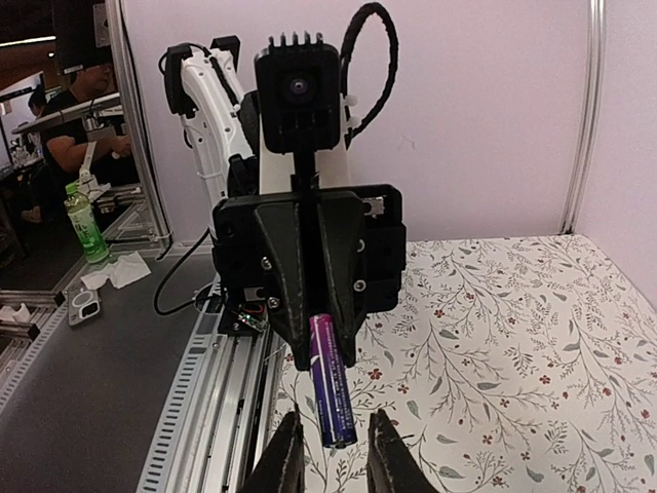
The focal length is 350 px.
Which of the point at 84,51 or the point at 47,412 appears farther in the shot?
the point at 84,51

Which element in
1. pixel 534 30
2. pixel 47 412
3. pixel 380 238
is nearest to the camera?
pixel 380 238

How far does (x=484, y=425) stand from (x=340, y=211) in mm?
371

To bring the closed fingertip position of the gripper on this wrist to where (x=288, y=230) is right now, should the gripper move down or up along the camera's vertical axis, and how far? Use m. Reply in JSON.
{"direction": "up", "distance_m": 0.058}

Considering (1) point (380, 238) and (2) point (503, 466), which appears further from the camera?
(2) point (503, 466)

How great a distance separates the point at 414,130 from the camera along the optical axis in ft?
2.253

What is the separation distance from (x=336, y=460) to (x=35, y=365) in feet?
1.854

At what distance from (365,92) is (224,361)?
1.838 ft

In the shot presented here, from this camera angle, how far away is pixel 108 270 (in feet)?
2.336

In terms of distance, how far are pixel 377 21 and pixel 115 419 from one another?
0.806 m

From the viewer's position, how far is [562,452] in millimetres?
310

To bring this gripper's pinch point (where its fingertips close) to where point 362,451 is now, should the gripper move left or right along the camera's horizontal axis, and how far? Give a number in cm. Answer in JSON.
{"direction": "right", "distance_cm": 3.7}

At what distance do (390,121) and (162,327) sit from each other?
59.0 centimetres

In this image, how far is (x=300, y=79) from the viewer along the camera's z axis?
0.132m

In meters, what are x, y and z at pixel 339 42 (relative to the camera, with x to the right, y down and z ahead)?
(0.018, -0.386, 0.597)

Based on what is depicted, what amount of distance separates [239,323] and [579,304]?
23.93 inches

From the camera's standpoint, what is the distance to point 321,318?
111mm

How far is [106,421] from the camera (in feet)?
1.267

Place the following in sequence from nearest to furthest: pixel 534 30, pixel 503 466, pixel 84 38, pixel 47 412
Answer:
pixel 503 466, pixel 47 412, pixel 534 30, pixel 84 38

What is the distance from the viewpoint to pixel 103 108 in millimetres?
727

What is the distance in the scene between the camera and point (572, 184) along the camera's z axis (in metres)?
0.728

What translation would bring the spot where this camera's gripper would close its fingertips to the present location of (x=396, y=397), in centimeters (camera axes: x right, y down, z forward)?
(8.6, 14.9, 33.1)

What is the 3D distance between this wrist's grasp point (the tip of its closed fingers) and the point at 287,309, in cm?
4.2

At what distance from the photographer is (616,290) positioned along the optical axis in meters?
0.539

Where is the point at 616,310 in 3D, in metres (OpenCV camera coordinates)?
(0.534, 0.124, 0.492)

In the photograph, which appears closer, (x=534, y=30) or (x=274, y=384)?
(x=274, y=384)

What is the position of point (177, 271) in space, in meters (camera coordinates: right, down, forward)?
(-0.333, 0.060, 0.713)
